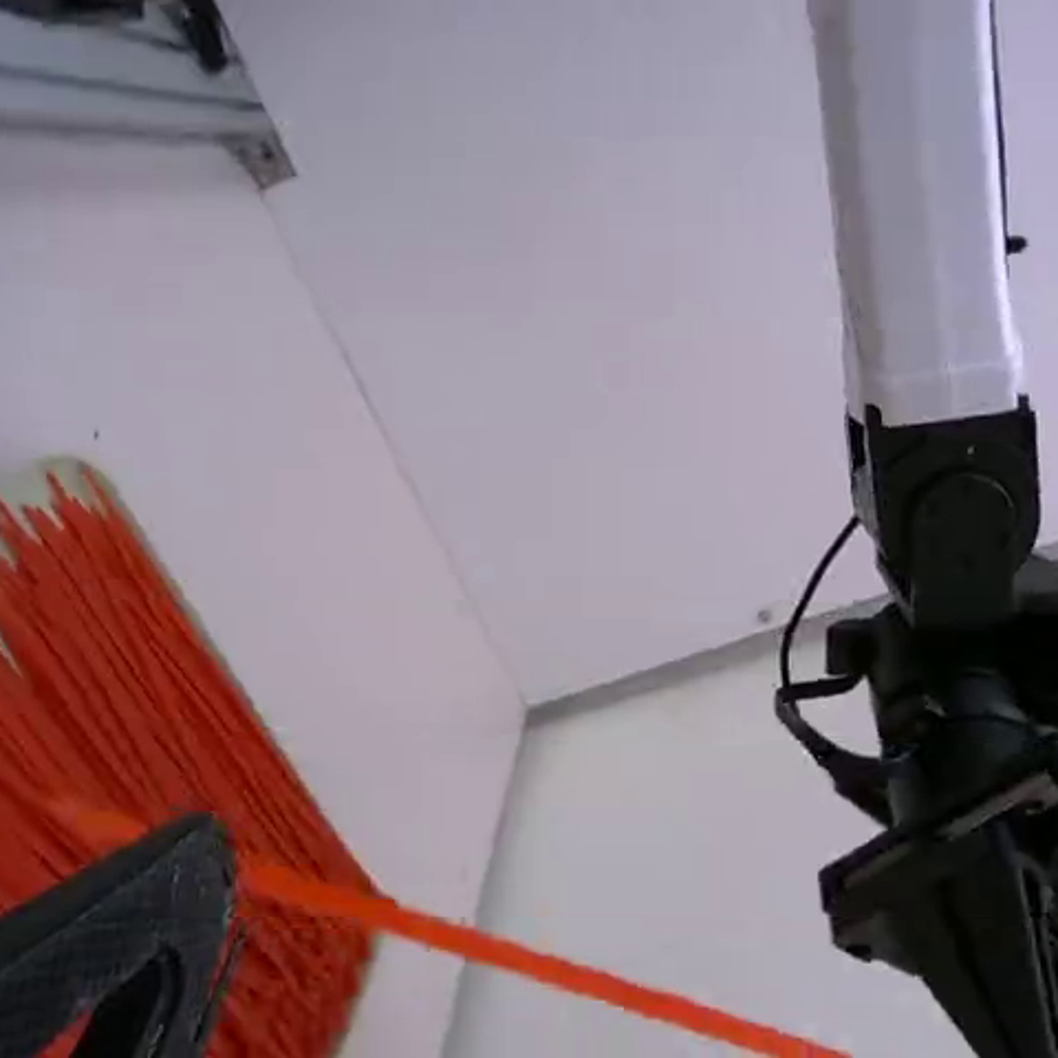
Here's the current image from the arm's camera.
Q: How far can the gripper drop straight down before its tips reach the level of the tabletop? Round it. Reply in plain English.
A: The tips are 32 cm up.
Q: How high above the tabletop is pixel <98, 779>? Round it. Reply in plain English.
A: Its height is 0 cm.
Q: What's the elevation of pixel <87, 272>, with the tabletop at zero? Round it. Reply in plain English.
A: Its height is 0 cm.
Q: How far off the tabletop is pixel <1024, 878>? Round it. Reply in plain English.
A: Its height is 38 cm.
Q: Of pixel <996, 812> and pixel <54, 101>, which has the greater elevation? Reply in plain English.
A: Pixel <996, 812> is higher.
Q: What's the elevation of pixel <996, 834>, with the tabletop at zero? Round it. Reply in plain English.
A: Its height is 38 cm.
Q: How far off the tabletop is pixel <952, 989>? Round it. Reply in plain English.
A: Its height is 35 cm.
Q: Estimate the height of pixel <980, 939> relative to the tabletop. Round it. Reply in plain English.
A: Its height is 37 cm.
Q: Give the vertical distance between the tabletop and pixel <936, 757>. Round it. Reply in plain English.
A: It's 37 cm up.
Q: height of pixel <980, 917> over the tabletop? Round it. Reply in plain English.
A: It's 37 cm up.
